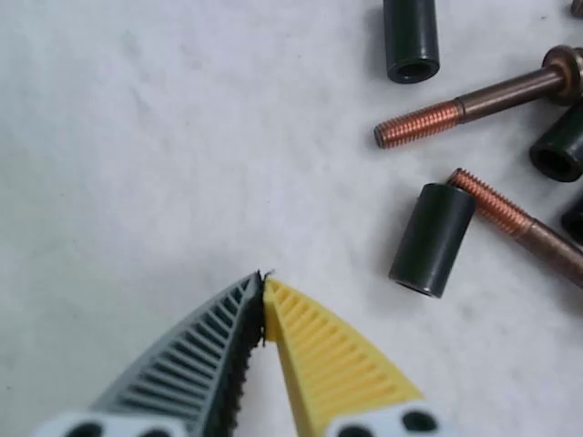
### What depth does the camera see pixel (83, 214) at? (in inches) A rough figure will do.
It's 6 inches away.

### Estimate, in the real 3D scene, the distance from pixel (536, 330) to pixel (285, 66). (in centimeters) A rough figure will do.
About 14 centimeters, straight-line.

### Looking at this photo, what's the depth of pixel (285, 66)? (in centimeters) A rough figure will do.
It's roughly 17 centimeters from the lens.

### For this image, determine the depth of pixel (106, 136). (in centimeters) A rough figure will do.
That's 17 centimeters.

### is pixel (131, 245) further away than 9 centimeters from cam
yes

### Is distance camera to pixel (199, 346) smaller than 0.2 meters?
yes

